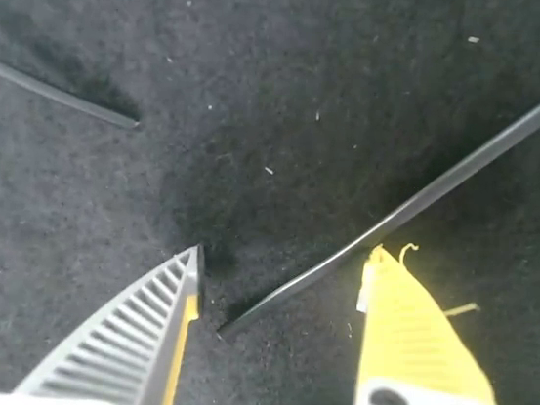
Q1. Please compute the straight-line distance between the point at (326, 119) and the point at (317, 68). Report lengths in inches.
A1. about 0.5 inches

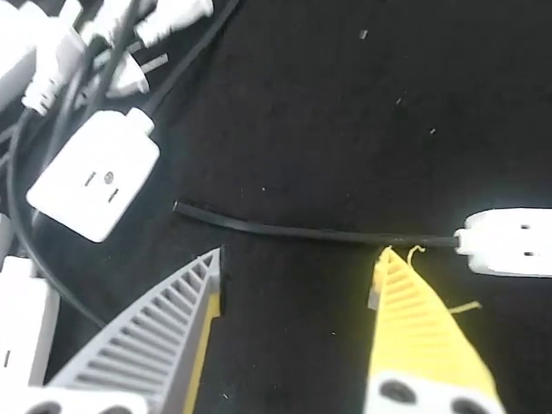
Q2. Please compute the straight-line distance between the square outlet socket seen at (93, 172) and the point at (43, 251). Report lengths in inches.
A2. about 1.6 inches

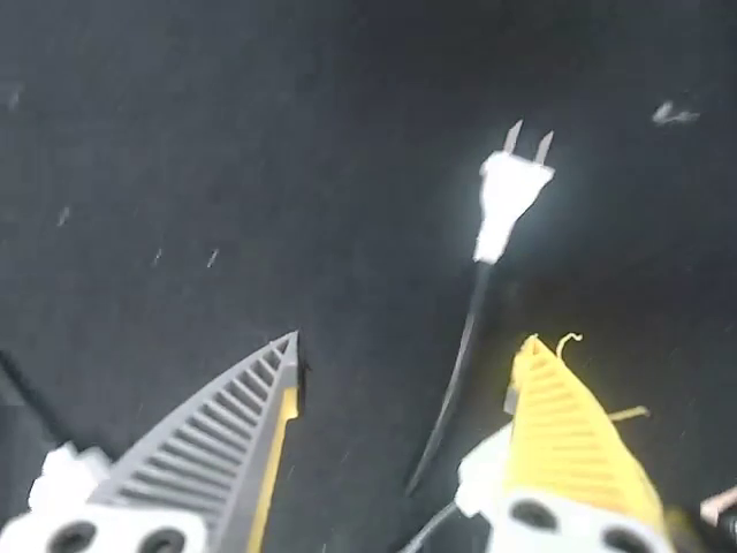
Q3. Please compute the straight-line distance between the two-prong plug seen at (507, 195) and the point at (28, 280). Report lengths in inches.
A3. about 8.0 inches

